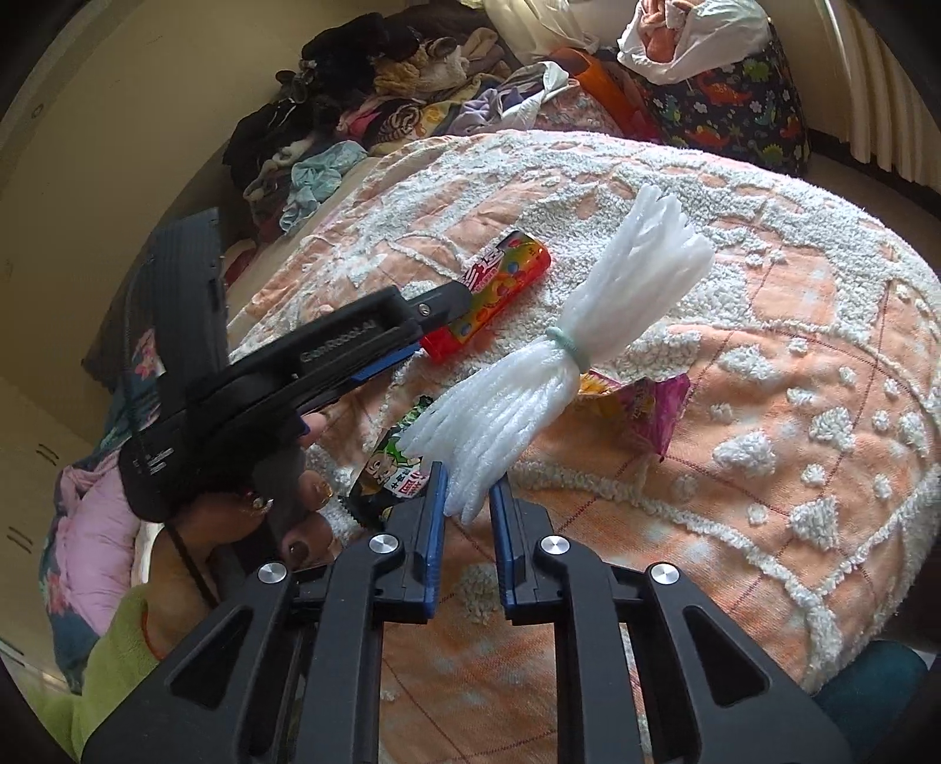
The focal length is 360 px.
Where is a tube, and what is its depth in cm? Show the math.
Position in the image: (511, 275)
Opposite edges: (463, 275), (499, 314)
Size in the image = √((499 − 463)² + (314 − 275)²) = 53 px
Real size ≈ 3.0 cm
Distance = focal length × real size / size in the image = 360 × 3.0 / 53 = 20.4 cm
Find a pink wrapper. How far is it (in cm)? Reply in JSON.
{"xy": [653, 405], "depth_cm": 10.9}
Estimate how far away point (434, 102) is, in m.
1.195
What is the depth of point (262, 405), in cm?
10.1
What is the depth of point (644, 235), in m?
0.105
